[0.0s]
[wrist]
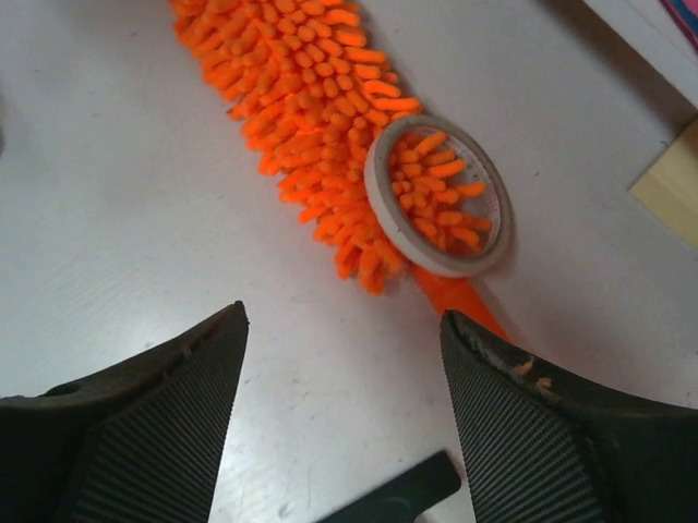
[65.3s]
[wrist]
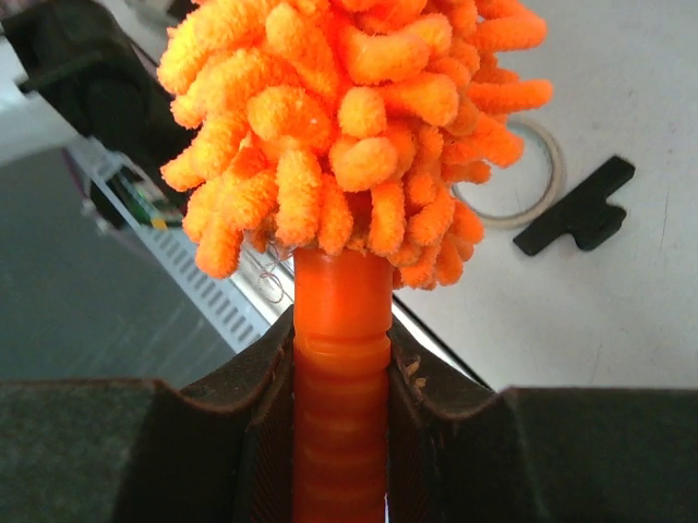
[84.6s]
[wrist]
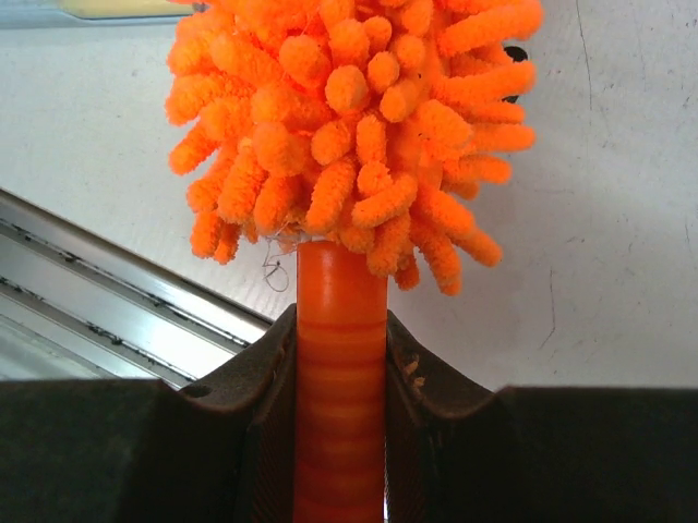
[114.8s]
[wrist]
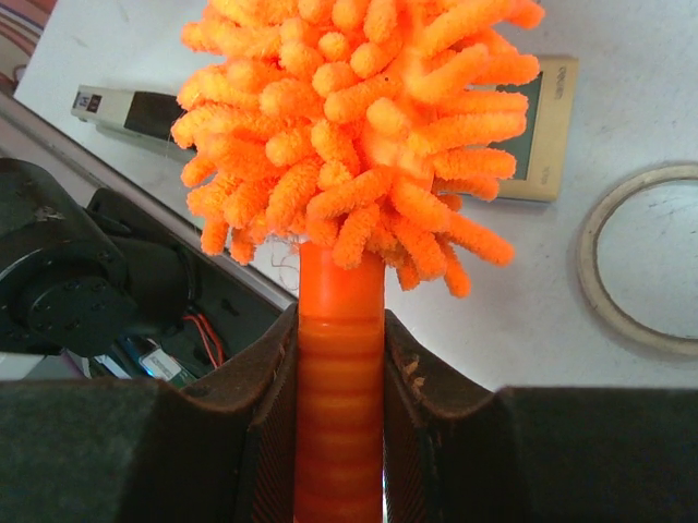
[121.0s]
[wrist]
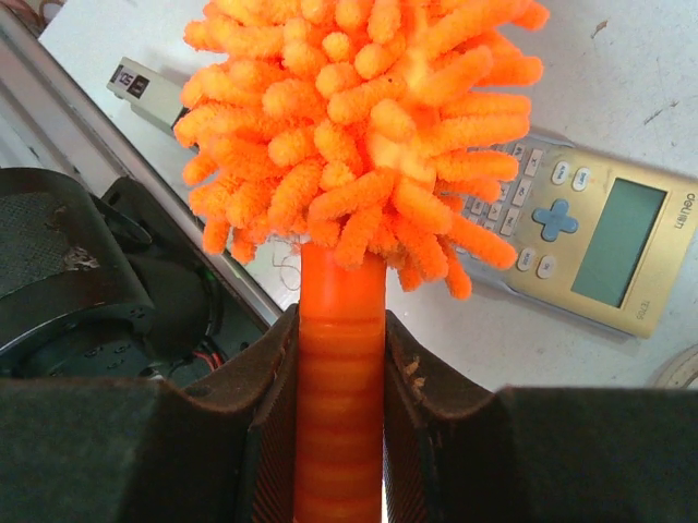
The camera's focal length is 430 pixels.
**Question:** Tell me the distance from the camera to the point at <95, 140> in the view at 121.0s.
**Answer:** Roughly 12.5 inches from the viewpoint.

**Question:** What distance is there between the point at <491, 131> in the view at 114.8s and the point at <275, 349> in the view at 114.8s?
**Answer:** 2.8 inches

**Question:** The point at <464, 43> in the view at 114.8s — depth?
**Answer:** It's about 4.1 inches away.

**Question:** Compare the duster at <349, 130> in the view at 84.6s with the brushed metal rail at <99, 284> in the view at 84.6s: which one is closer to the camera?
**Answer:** Pretty sure it's the duster.

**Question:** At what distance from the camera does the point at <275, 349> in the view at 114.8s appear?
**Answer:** 4.1 inches.

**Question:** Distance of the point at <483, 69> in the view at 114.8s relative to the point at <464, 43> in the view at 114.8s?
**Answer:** I get 0.4 inches.

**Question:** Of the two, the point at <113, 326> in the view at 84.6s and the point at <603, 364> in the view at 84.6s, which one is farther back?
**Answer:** My answer is the point at <113, 326> in the view at 84.6s.

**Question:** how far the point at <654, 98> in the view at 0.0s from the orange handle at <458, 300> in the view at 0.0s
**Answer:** Around 7.5 inches.

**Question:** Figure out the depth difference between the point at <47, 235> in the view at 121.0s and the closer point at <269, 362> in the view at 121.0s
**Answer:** 2.2 inches, approximately.

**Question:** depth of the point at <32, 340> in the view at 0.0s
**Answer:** About 10.0 inches.

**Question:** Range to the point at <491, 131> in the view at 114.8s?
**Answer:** I'd estimate 3.9 inches.

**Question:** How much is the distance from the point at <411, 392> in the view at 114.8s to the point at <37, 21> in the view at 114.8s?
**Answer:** ~21.7 inches

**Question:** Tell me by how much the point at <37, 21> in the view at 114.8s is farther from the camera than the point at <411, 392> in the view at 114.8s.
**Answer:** The point at <37, 21> in the view at 114.8s is 14.0 inches farther back.

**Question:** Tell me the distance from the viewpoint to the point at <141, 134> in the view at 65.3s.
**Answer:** Roughly 13.8 inches from the viewpoint.

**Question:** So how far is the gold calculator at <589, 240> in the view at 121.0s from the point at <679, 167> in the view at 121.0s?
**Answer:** About 2.4 inches apart.

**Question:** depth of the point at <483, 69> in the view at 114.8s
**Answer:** 3.9 inches, roughly.

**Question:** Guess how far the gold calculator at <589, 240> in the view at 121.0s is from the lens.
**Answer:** It's roughly 8.2 inches from the lens.

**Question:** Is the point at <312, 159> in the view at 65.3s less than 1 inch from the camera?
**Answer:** no

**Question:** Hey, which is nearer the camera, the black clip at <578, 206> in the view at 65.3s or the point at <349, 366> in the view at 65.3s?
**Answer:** It looks like the point at <349, 366> in the view at 65.3s is nearer.

